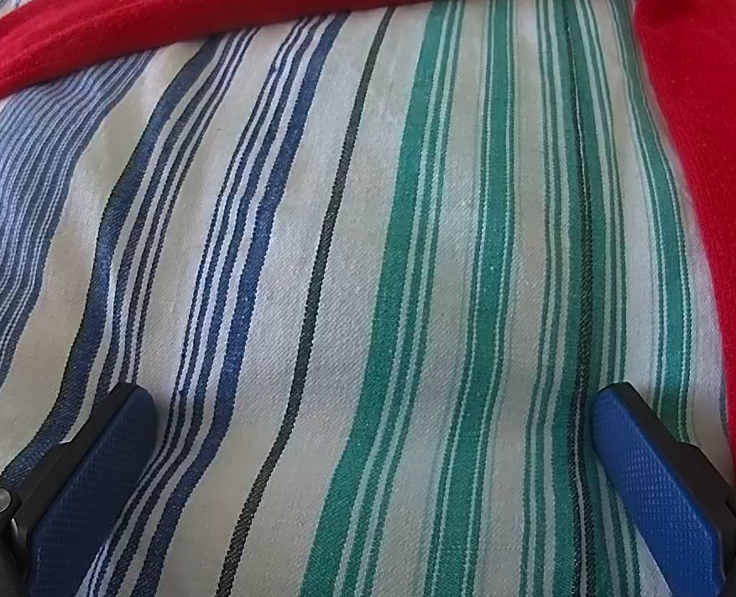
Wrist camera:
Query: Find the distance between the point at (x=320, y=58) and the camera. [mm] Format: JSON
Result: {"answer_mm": 140}
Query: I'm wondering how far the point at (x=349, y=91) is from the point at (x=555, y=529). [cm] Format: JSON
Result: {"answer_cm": 11.6}
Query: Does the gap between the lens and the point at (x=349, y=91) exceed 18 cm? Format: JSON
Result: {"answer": false}
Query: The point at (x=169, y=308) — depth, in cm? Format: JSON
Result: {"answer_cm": 10.2}
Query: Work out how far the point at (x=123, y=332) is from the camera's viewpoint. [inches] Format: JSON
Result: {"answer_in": 3.9}
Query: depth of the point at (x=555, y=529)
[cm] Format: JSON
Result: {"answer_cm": 7.9}
